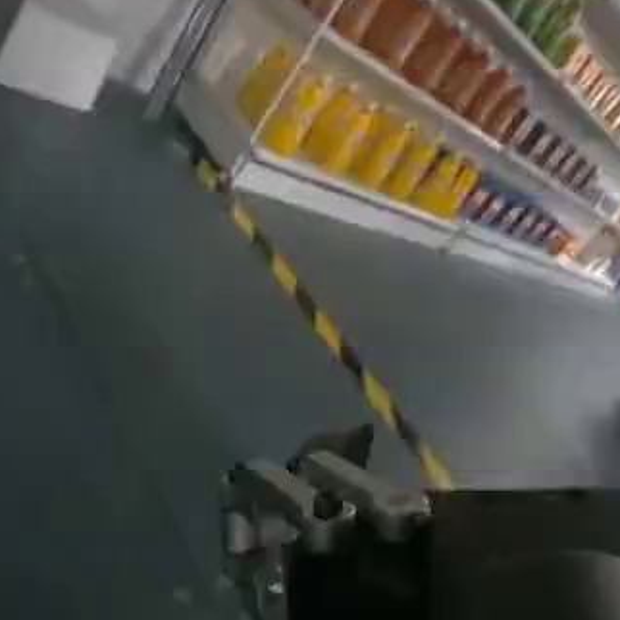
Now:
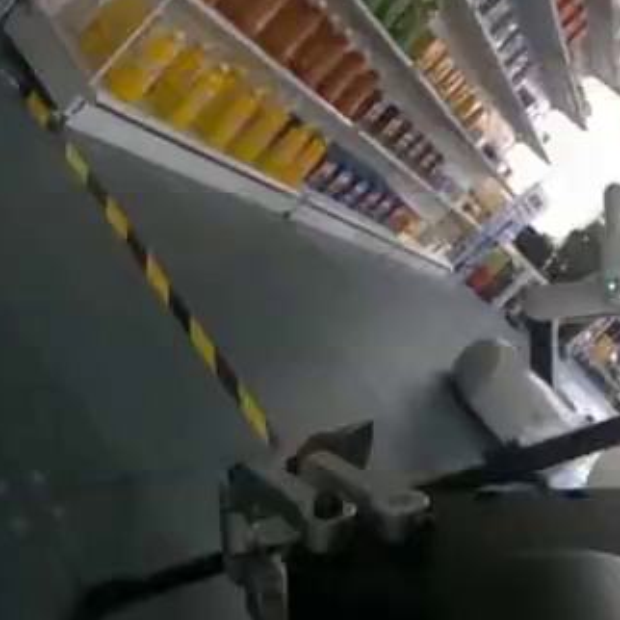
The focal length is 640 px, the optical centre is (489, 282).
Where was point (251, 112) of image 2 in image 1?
[401, 148]
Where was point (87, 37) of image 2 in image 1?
[245, 97]
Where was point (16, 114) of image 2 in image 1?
[186, 181]
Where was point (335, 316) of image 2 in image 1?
[506, 350]
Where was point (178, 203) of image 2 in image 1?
[341, 249]
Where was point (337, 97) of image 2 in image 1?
[485, 120]
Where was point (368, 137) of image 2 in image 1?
[518, 158]
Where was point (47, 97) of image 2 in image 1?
[214, 161]
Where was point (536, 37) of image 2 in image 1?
out of view
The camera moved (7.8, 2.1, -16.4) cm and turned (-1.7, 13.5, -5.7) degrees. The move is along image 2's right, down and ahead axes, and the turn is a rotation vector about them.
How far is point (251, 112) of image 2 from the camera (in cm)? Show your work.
In image 1: (401, 148)
Lens distortion: small
Corrected for the turn = (401, 148) rotated by (1.7, -13.5, 5.7) degrees = (254, 103)
Shift in y = 103 - 112 = -9 px, too small to triangulate
Depth ~ 194.6 cm
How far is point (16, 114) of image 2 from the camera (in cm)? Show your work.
In image 1: (186, 181)
Lens distortion: too large to triangulate
Depth ~ 137.4 cm
